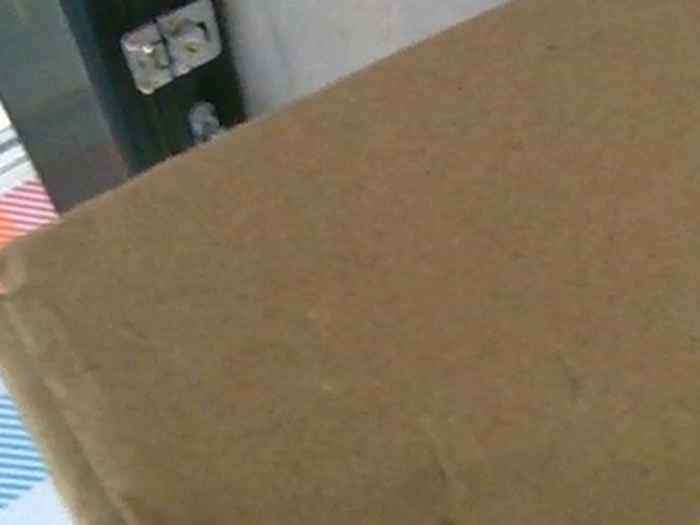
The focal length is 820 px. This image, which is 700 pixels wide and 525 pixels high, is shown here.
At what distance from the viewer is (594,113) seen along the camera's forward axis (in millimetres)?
92

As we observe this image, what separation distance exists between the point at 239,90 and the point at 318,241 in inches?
12.72

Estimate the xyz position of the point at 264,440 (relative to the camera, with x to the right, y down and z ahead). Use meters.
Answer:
(-0.007, 0.016, 0.072)

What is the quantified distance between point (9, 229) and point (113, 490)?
2.697 ft

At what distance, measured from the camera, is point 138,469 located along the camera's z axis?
7.1cm

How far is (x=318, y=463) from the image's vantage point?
7.0 centimetres

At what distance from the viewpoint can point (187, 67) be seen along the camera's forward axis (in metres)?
0.358

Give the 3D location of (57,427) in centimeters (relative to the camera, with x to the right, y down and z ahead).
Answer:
(-2.6, 1.5, 7.4)

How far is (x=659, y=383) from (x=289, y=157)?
1.78 inches

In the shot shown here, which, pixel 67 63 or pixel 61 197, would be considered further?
pixel 61 197

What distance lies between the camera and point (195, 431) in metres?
0.072

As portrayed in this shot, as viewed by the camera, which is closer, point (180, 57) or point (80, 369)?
point (80, 369)

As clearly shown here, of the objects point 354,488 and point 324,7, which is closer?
point 354,488

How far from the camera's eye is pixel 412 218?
0.279 ft

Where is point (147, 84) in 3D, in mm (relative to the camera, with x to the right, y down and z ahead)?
(-83, -73, 349)

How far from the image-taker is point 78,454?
0.073 m

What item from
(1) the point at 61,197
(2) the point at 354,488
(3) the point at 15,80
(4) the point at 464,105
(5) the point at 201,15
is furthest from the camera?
(1) the point at 61,197

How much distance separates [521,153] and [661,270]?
2.0cm

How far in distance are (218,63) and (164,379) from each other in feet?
1.034

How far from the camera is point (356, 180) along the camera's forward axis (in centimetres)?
8.9

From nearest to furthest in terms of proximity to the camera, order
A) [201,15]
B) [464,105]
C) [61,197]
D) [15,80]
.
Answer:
[464,105], [201,15], [15,80], [61,197]

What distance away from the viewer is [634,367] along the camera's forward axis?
7.4 centimetres

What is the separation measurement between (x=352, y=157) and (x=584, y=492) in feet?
0.142
